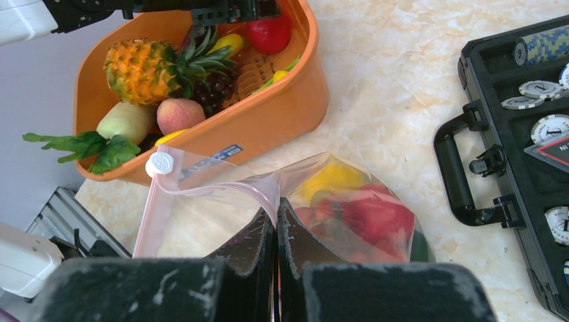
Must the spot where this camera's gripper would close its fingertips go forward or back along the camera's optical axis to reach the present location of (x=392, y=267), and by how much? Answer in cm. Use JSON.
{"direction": "back", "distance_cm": 11.6}

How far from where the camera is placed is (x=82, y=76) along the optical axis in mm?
478

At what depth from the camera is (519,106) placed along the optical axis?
0.330m

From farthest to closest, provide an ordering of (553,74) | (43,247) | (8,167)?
(8,167) > (43,247) > (553,74)

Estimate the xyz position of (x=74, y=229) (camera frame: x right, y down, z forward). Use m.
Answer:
(-0.440, 0.139, 0.599)

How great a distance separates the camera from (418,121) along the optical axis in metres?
0.423

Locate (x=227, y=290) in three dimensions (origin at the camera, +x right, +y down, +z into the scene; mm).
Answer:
(-8, 17, 38)

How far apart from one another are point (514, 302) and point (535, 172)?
0.146 meters

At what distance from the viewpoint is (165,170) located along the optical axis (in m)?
0.174

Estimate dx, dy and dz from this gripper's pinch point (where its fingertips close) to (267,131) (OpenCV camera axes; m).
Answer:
(-0.021, -0.066, 0.264)

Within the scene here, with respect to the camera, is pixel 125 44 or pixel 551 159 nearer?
pixel 551 159

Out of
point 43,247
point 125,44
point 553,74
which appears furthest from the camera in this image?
point 125,44

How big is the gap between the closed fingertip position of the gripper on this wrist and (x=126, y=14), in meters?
0.275

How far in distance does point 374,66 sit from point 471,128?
0.190 meters

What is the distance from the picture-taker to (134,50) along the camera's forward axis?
0.410 metres

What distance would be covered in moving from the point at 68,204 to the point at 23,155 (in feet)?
0.428

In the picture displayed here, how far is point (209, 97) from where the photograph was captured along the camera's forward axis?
500 mm

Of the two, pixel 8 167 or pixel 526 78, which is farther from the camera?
pixel 8 167

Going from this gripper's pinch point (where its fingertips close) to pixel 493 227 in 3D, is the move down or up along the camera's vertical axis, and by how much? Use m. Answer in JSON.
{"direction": "down", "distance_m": 0.058}

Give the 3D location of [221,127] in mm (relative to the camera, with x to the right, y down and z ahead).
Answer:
(-80, -45, 367)

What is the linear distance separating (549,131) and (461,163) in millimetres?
92

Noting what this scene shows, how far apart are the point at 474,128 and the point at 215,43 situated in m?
0.403

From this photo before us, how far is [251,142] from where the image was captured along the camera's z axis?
428mm

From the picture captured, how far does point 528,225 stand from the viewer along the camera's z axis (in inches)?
11.62

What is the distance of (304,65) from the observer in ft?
1.051

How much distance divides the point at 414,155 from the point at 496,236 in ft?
0.451

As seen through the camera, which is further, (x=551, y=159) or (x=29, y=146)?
(x=29, y=146)
